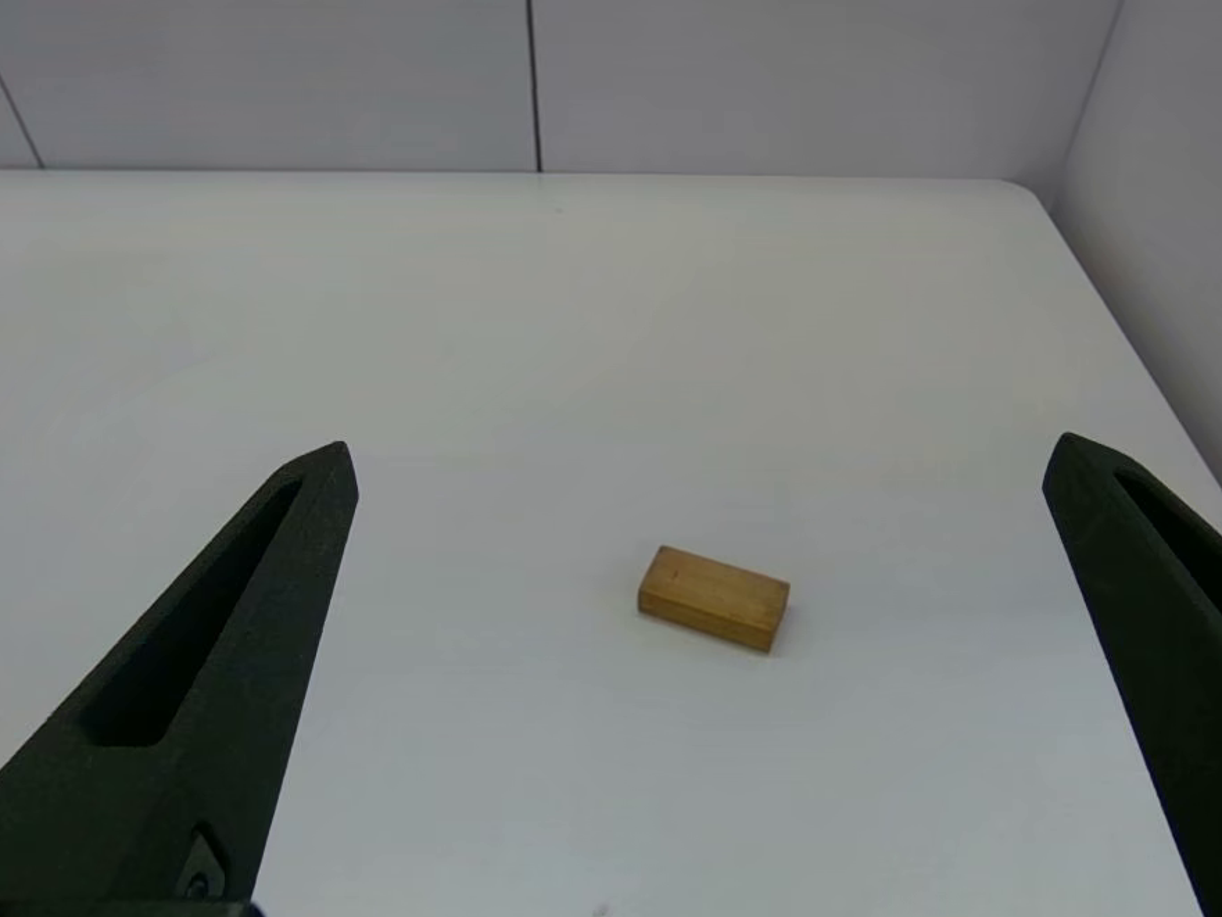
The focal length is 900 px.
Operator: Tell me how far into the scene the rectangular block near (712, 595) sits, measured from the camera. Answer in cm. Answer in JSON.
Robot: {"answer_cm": 35.5}
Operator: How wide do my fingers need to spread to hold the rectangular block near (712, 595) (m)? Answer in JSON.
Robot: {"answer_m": 0.030}
